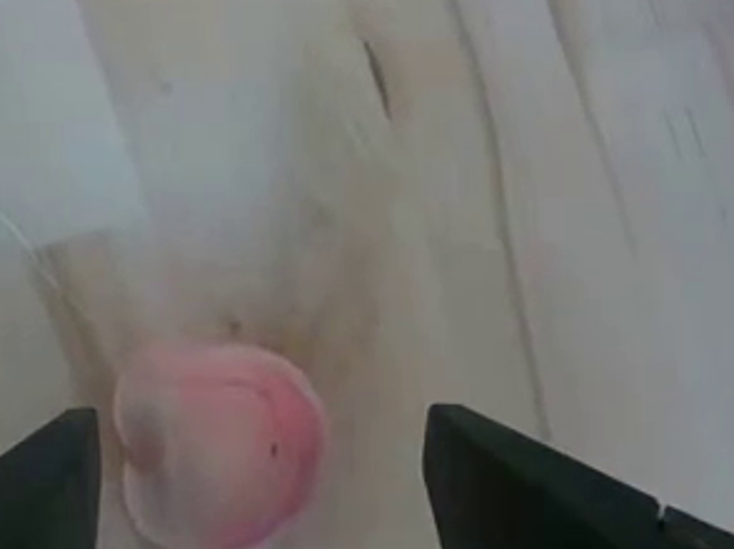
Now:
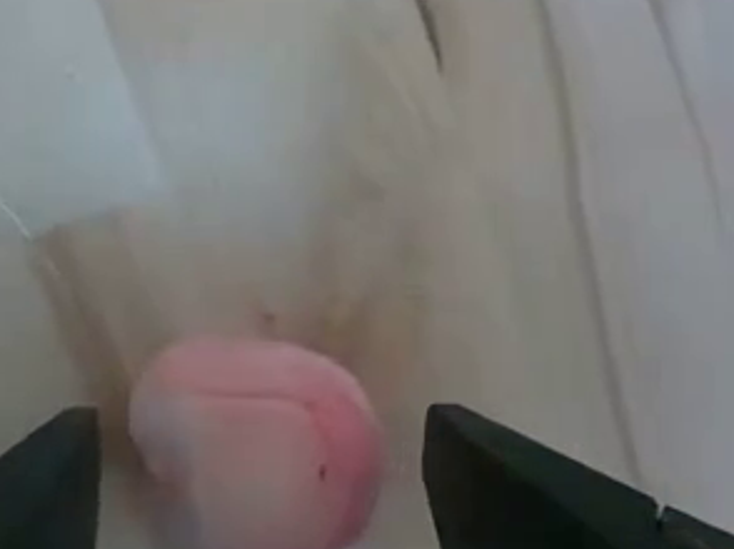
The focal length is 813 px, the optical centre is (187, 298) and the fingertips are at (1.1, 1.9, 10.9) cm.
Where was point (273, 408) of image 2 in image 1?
[235, 398]
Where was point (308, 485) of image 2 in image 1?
[261, 462]
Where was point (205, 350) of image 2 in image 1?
[178, 350]
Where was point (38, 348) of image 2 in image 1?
[36, 347]
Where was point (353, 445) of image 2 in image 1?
[301, 429]
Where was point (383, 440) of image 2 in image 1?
[325, 425]
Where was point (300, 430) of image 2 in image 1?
[257, 418]
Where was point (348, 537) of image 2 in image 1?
[295, 508]
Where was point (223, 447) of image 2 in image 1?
[191, 432]
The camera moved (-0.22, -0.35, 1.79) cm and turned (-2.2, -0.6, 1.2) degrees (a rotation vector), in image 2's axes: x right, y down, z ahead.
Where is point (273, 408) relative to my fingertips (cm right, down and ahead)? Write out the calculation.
Same point in image 1: (235, 398)
Lens distortion: small
With the camera's turn undone = (235, 398) rotated by (2.2, 0.6, -1.2) degrees = (245, 365)
Parallax in y = 365 - 408 = -43 px
Pixels from centre = 365 - 298 = 67 px
Depth = (focal length · move down - pixels from centre · move ahead) / parallax = (813 · (-0.35) - 67 · 1.79) / (-43) = (-284.55 - 119.93) / (-43) = -404.48 / (-43) = 9.4 cm
Right of the camera = (x - centre x) · depth / focal length = (273 - 187) · 9.4 / 813 = 1.0 cm
Down from the camera = (y - centre y) · depth / focal length = (408 - 298) · 9.4 / 813 = 1.3 cm
From the fingertips = (right, down, depth) - fingertips = (1.0, 1.3, 9.4) - (1.1, 1.9, 10.9) = (-0.1, -0.6, -1.5) cm
Between the fingers? maybe
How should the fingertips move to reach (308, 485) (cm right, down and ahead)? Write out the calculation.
Same point in image 1: (261, 462)
Lens distortion: small
With the camera's turn undone = (261, 462) rotated by (2.2, 0.6, -1.2) degrees = (272, 428)
Parallax in y = 428 - 485 = -57 px
Pixels from centre = 428 - 298 = 130 px
Depth = (focal length · move down - pixels from centre · move ahead) / parallax = (813 · (-0.35) - 130 · 1.79) / (-57) = (-284.55 - 232.7) / (-57) = -517.25 / (-57) = 9.1 cm
Right of the camera = (x - centre x) · depth / focal length = (308 - 187) · 9.1 / 813 = 1.4 cm
Down from the camera = (y - centre y) · depth / focal length = (485 - 298) · 9.1 / 813 = 2.1 cm
From the fingertips = (right, down, depth) - fingertips = (1.4, 2.1, 9.1) - (1.1, 1.9, 10.9) = (0.3, 0.2, -1.8) cm
Between the fingers? yes
